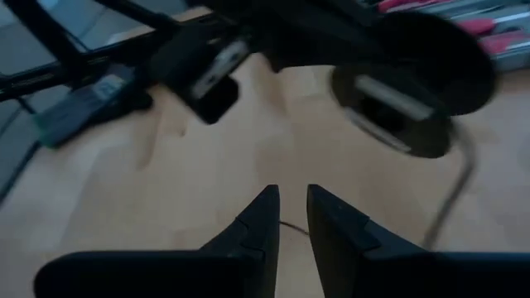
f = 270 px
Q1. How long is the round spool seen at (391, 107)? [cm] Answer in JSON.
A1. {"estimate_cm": 6.7}

